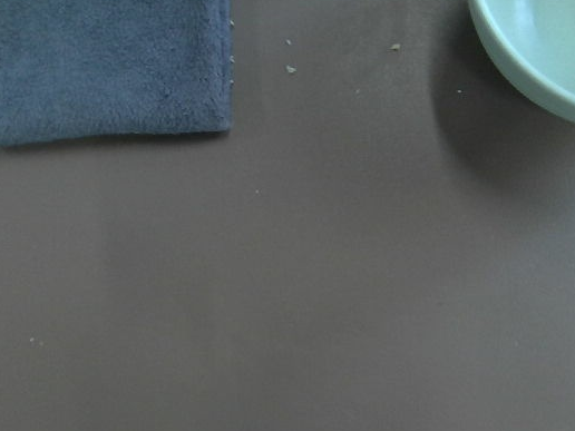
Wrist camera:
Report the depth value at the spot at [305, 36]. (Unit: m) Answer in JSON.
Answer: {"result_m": 0.245}
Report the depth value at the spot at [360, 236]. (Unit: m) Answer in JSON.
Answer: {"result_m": 0.231}
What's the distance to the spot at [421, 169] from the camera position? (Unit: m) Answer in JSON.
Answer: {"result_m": 0.230}
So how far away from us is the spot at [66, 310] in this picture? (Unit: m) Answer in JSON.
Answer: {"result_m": 0.248}
